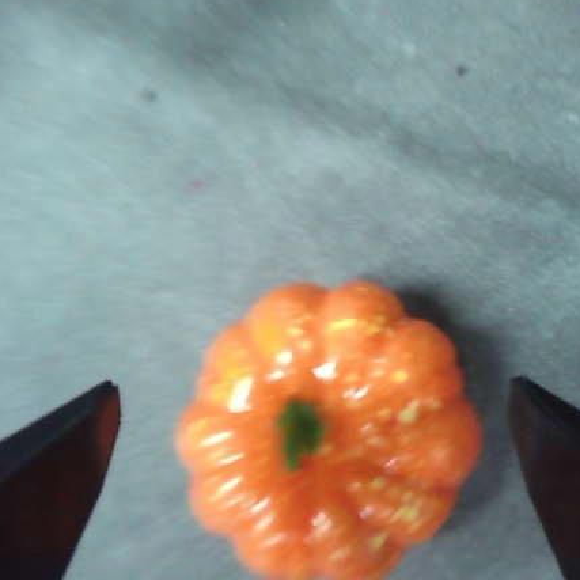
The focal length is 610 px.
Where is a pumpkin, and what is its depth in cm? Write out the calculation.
Location: (329, 428)
Edge pixels: (227, 540), (431, 323)
Size in pixels = sqrt((431 - 227)**2 + (540 - 323)**2) = 298 px
Real size ~ 7.7 cm
Depth = focal length * real size / size in pixels = 610 * 7.7 / 298 = 15.8 cm
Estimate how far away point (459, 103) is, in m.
0.222
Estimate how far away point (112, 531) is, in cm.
21.5
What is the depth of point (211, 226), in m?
0.232
